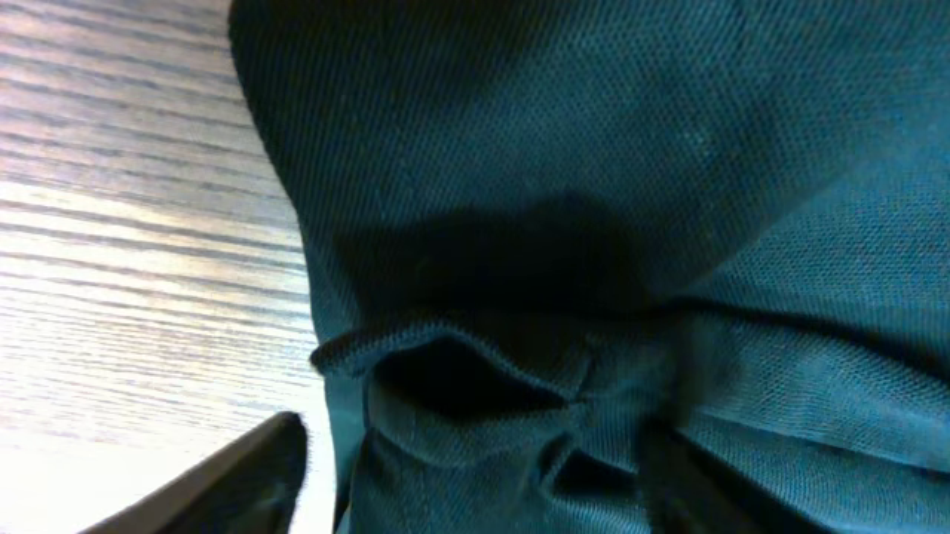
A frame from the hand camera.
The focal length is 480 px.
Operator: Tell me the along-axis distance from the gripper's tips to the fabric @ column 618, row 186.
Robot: about 0.011 m
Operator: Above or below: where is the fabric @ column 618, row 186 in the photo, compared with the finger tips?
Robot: above
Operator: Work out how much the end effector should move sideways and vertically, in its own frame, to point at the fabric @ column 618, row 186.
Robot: 0.025 m to the right, then 0.048 m up
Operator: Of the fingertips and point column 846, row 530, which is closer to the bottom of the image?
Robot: point column 846, row 530
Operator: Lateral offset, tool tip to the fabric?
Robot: 0.025 m to the right
